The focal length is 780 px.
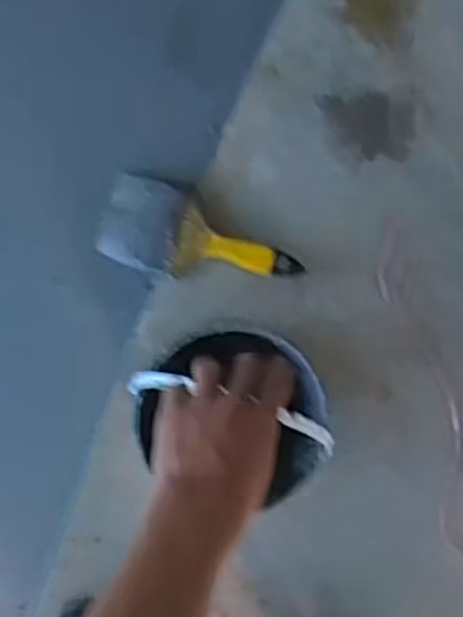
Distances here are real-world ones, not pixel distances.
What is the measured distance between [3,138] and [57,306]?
0.646 feet

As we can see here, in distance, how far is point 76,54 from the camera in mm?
891

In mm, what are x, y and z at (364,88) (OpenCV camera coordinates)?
(143, -236, 907)

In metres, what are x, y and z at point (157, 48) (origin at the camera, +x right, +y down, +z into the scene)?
(-0.083, -0.282, 0.903)

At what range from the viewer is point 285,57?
0.893 meters

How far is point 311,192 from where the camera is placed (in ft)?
2.906

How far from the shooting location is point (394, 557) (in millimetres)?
869

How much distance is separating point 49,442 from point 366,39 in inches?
22.13

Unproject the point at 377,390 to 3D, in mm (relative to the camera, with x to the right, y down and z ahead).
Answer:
(163, 94, 892)

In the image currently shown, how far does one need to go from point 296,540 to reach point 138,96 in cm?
52.5

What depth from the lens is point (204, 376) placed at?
53.6cm

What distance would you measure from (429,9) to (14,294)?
0.548 meters

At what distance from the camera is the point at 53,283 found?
0.880 meters

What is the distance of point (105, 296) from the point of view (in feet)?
2.876

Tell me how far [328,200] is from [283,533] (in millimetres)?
372

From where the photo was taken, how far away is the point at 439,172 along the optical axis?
91.4 cm

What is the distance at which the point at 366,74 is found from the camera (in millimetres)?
909

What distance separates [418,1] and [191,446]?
64.0 centimetres
